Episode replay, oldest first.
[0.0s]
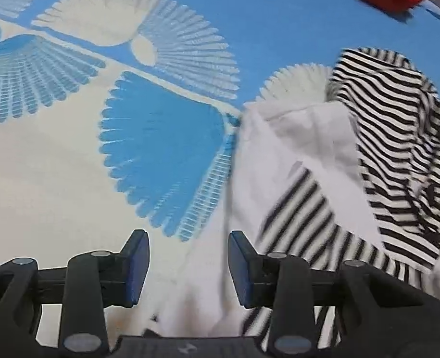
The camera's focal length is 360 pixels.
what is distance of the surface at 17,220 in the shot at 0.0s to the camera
27.3 centimeters.

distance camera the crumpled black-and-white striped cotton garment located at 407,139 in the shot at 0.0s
43.0 centimeters.

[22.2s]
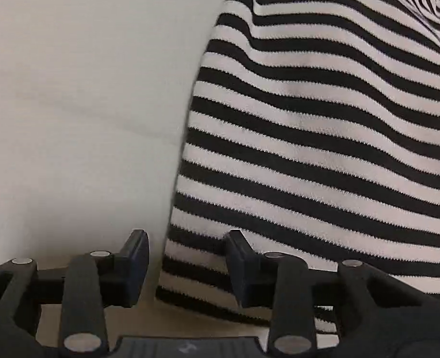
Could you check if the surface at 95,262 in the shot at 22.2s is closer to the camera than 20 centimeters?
Yes.

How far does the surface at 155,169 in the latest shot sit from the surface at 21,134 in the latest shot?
8.1 centimeters.

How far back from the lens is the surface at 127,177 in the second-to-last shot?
32.3 centimeters.

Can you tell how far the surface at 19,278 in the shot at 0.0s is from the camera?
8.2 centimeters.

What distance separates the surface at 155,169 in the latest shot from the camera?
19.6 centimeters.

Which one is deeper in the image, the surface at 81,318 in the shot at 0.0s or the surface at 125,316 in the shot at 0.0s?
The surface at 125,316 in the shot at 0.0s.

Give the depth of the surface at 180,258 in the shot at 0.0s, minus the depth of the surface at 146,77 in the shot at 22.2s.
9.9 centimeters.

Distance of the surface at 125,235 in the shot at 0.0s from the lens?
29.7 centimeters.

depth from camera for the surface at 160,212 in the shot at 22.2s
19.4 centimeters.

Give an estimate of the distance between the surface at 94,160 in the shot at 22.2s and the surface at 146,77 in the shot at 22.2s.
5.8 centimeters.

